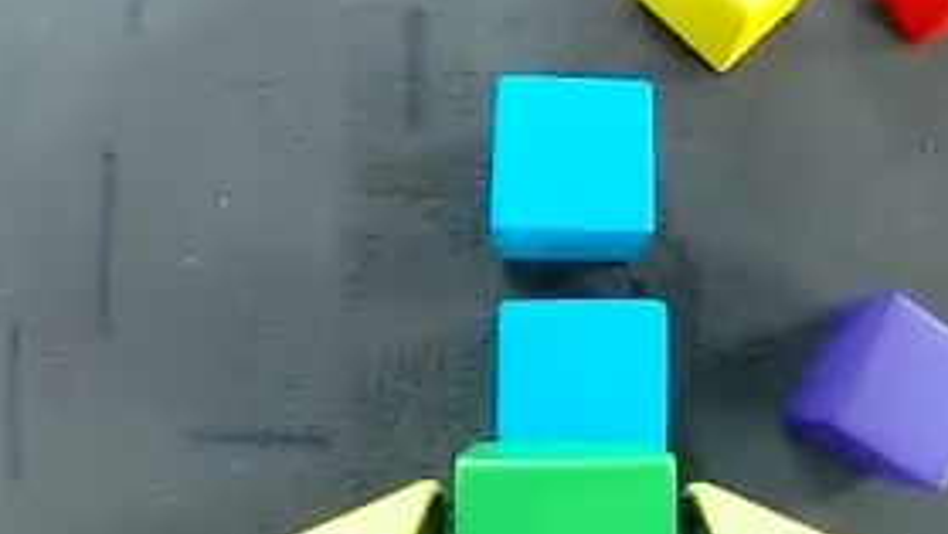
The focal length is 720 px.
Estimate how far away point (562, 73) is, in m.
0.17
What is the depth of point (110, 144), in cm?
16.3
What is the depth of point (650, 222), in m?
0.13
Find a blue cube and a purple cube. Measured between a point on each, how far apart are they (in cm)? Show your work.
Blue cube: at (572, 137), depth ≈ 13.4 cm
Purple cube: at (895, 396), depth ≈ 12.4 cm
Offset across the image ≈ 7.9 cm
Depth offset = 13.4 − 12.4 = 1.0 cm
Straight-line distance = √(offset across the image² + depth offset²) = √(7.9² + 1.0²) = 8.0 cm
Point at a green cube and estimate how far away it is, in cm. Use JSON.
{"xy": [565, 528], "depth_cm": 9.0}
